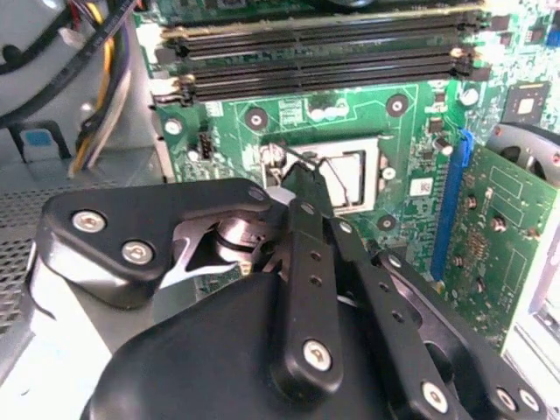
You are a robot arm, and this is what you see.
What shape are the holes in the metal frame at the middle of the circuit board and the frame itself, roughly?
The frame and its opening are roughly rectangular.
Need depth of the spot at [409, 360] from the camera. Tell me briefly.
3 inches.
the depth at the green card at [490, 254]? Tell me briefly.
Looks like 7 inches.
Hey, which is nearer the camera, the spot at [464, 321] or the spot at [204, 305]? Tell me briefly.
The spot at [204, 305] sits closer.
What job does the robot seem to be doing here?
working on a computer's CPU socket
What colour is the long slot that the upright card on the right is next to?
blue
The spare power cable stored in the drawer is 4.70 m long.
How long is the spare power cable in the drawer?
4.70 m
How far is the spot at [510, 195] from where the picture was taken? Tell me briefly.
Its depth is about 6 inches.
